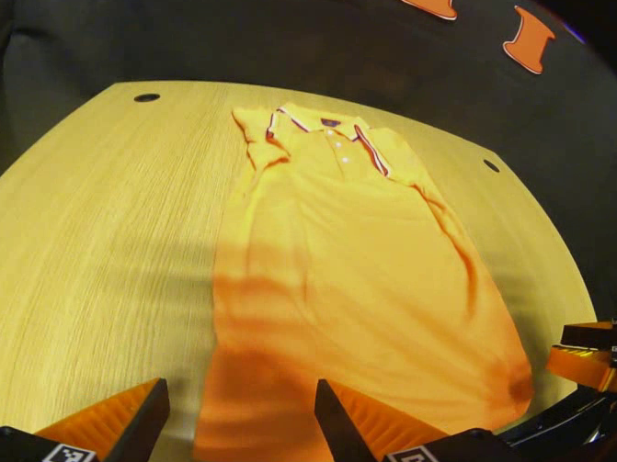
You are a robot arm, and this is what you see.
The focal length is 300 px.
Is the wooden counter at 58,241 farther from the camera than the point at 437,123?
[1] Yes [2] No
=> 2
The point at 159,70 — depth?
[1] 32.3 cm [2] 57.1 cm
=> 2
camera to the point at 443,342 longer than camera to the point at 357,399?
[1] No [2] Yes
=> 2
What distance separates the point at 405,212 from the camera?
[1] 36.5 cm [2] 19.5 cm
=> 1
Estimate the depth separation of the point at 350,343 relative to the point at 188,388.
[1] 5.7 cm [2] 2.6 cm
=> 1
